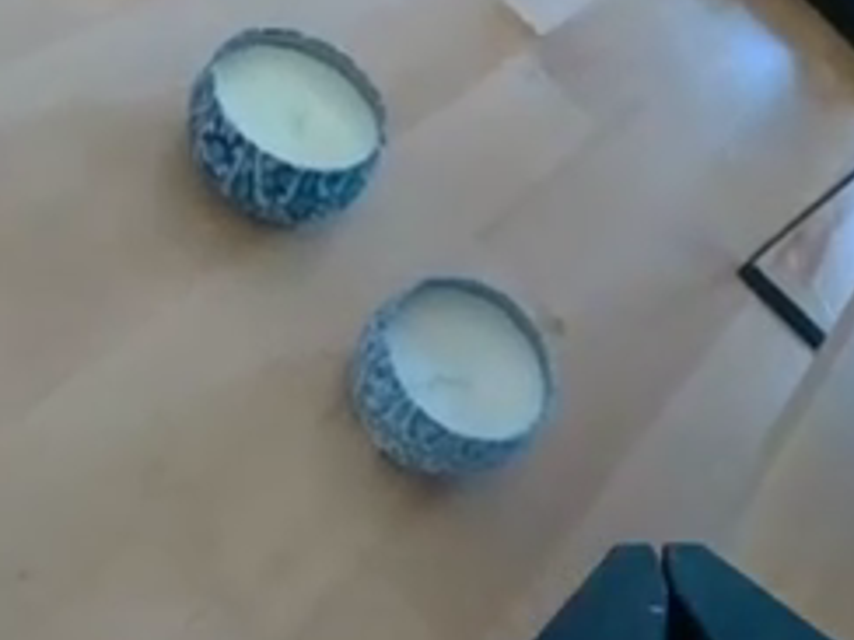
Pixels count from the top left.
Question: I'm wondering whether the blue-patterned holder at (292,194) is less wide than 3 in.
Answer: Yes

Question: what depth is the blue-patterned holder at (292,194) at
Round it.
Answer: 36 cm

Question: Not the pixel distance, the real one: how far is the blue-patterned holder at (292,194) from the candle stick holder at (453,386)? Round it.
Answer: 8 cm

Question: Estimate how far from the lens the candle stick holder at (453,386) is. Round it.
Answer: 35 cm

